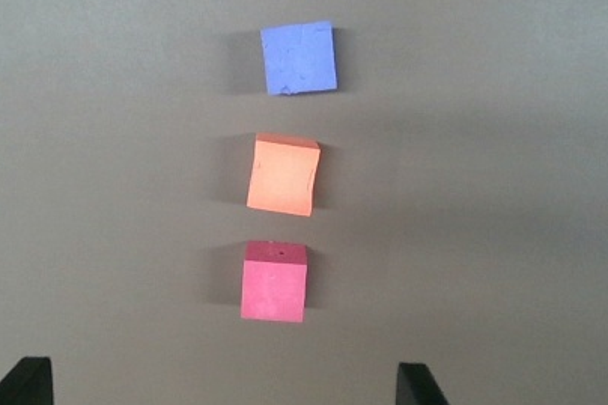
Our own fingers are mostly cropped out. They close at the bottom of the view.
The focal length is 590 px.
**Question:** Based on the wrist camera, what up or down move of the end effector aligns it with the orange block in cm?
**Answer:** up 2.9

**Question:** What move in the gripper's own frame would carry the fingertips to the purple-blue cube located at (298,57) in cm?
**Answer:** right 4.2, up 13.4, forward 36.0

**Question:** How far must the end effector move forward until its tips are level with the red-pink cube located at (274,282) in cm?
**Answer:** 38.5

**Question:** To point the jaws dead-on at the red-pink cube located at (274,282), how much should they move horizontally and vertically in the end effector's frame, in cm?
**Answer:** right 2.1, down 7.3

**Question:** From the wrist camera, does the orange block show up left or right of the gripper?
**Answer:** right

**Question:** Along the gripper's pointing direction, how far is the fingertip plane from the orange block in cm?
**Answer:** 37.4

